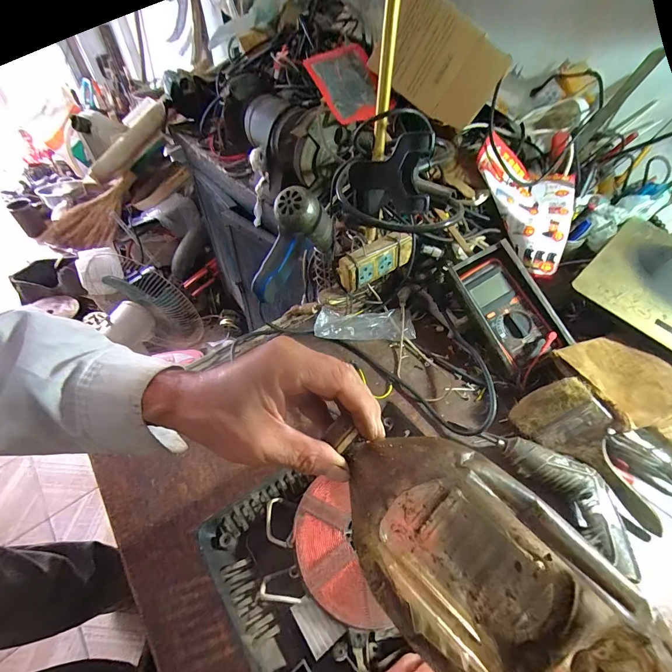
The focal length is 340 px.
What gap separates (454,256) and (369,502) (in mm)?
552

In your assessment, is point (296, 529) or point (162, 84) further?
point (162, 84)

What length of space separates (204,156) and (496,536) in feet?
3.897

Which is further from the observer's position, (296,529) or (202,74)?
(202,74)

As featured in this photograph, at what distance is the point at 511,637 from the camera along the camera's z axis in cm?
22.1

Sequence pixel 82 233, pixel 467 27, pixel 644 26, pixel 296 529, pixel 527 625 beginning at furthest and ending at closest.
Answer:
1. pixel 82 233
2. pixel 644 26
3. pixel 467 27
4. pixel 296 529
5. pixel 527 625

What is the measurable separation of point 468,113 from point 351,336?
492 mm

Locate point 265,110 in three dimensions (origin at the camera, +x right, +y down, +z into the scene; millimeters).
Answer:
(-150, -476, 710)

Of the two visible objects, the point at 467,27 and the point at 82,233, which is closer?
the point at 467,27

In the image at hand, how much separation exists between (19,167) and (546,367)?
8.485 feet

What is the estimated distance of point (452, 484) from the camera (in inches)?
10.08

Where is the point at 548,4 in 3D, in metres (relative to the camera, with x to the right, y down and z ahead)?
(0.450, -0.702, 0.711)

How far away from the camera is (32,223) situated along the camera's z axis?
1.896 metres

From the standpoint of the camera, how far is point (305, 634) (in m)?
0.320

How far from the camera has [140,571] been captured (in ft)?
1.209

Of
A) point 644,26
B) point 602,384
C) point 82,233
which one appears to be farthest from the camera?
point 82,233

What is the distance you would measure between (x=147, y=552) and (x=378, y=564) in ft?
1.065

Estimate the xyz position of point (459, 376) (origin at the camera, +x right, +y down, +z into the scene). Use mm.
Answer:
(207, 68, 564)

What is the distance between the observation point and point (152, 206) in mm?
1456

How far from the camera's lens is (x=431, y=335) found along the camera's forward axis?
2.034ft

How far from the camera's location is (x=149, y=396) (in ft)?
0.769

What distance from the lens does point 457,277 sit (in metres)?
0.563

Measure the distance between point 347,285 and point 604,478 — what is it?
43.5 cm
